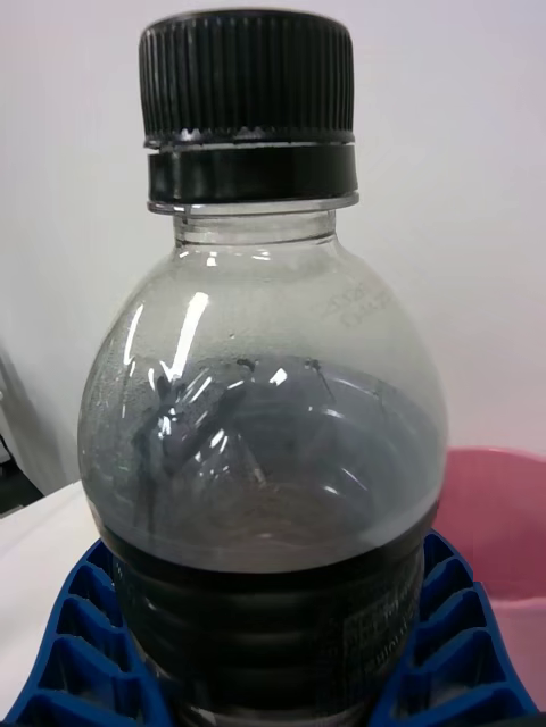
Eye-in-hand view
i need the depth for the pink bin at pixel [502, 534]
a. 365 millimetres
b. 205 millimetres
a
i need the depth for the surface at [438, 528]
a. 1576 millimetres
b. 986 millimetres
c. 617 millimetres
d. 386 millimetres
d
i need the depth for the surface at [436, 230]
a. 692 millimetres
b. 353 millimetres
b
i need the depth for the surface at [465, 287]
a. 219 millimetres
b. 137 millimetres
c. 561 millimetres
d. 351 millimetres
d
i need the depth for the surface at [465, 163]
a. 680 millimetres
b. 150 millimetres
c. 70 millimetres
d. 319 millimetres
d
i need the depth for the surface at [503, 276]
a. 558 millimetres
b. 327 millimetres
b
